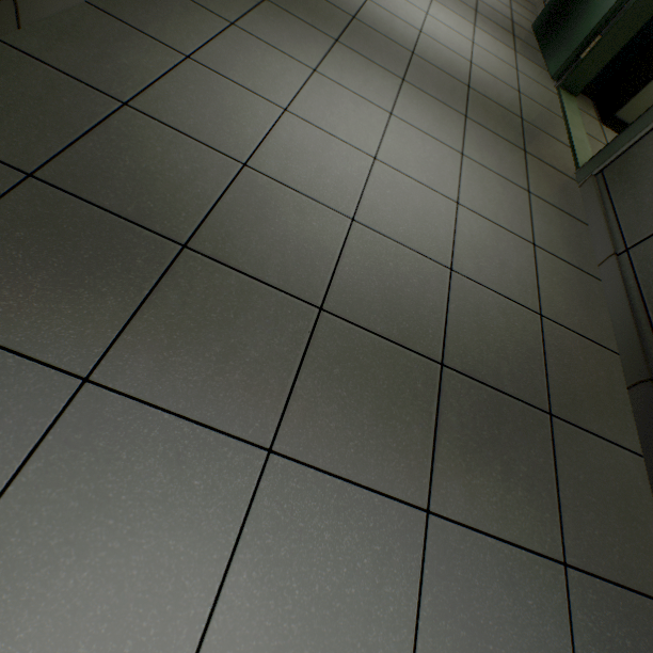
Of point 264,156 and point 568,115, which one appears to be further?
point 568,115

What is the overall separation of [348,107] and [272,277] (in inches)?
50.9

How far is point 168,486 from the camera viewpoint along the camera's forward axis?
32.2 inches

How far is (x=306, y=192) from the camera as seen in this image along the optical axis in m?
1.45

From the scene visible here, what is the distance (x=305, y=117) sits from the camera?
169cm

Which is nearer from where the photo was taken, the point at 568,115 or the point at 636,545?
the point at 636,545

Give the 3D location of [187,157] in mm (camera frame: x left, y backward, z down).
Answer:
(538, -1303, -654)

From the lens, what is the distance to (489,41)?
11.0ft

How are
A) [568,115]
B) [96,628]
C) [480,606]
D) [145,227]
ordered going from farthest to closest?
[568,115], [145,227], [480,606], [96,628]

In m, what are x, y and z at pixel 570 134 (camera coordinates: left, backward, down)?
(-2.04, -2.86, -1.61)

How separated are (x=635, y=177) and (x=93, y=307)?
289cm

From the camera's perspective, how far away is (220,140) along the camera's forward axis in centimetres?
141

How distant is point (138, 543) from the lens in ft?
2.47

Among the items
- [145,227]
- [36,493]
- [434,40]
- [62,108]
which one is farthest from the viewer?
[434,40]

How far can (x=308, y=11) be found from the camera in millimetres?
2260

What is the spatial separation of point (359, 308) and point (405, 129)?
1.35 metres

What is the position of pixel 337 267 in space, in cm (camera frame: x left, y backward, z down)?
(-4, -132, -23)

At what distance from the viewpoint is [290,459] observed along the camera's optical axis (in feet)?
3.09

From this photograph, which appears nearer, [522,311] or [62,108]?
[62,108]

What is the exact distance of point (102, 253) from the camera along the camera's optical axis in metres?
1.02

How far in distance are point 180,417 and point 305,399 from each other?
35 centimetres

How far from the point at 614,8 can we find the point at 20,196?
4525 millimetres

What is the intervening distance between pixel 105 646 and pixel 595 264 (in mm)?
2647
